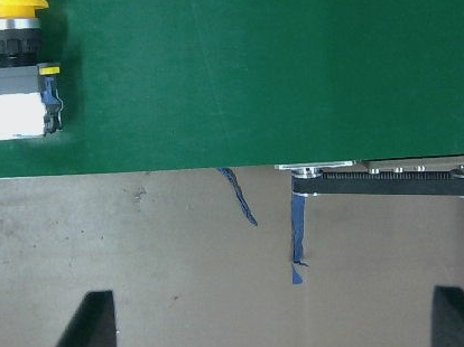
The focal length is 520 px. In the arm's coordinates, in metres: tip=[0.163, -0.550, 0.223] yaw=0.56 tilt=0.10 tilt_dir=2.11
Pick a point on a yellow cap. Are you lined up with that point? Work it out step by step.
Yellow cap: pixel (9, 7)
Spot straight below the gripper: (249, 187)
Offset right in the picture ≈ -0.135 m
Offset up in the picture ≈ 0.119 m
Picture right, in the arm's axes = (cos(yaw), sin(yaw)) = (cos(0.56), sin(0.56)) = (0.847, 0.531)
Picture up, in the arm's axes = (-sin(yaw), cos(yaw)) = (-0.531, 0.847)
Move = offset right × picture right + offset up × picture up = -0.135 × (0.847, 0.531) + 0.119 × (-0.531, 0.847) = (-0.178, 0.029) m
Goal = tip + move = (0.163, -0.550) + (-0.178, 0.029) = (-0.015, -0.521) m
Length of the move = √((-0.178)² + 0.029²) = 0.180 m
Lined up (within 0.02 m)? 0.180 ≥ 0.02, so no
